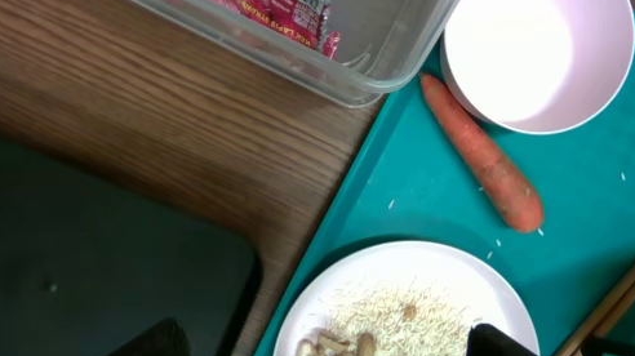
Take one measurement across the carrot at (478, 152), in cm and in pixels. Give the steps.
True span ~ 2.3 cm
Opposite edges: (466, 162), (493, 141)
Span in the image = sqrt((493 - 466)**2 + (162 - 141)**2) = 34 px
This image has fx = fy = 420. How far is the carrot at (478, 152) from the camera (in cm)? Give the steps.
Distance = focal length * true span / span in the image = 420 * 2.3 / 34 = 28.4 cm
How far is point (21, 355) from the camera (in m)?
0.29
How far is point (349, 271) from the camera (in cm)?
28.8
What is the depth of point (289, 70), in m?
0.28
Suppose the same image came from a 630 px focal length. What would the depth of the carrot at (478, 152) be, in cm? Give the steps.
Distance = focal length * true span / span in the image = 630 * 2.3 / 34 = 42.6 cm
